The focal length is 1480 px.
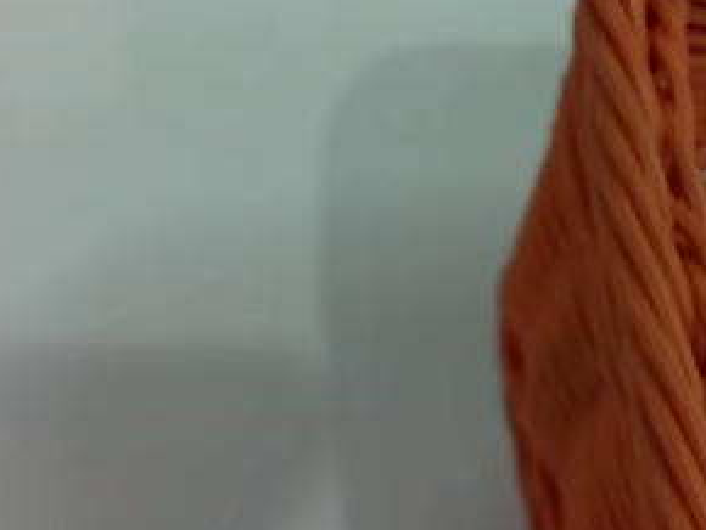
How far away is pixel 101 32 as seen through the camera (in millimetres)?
372

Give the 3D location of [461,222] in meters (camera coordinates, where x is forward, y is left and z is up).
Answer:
(0.357, -0.026, 0.010)

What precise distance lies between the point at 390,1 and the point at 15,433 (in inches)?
5.70

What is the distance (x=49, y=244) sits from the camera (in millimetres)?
348

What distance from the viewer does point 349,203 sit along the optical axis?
1.172ft

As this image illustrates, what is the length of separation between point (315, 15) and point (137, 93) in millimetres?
51

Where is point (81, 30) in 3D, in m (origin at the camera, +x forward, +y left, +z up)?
(0.372, 0.068, 0.059)

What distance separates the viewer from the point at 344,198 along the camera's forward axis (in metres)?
0.358

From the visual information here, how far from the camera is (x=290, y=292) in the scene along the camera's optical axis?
34.6cm

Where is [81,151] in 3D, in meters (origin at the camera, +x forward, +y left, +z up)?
(0.358, 0.065, 0.027)

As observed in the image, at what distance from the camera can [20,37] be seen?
0.370m

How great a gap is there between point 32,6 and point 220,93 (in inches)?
2.12

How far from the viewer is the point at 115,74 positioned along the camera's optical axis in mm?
367

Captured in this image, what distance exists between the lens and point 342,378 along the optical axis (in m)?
0.339

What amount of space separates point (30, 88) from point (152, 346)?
7.5cm

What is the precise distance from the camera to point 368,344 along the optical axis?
343mm

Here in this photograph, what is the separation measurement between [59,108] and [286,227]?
6.3 centimetres

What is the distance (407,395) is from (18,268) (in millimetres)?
94
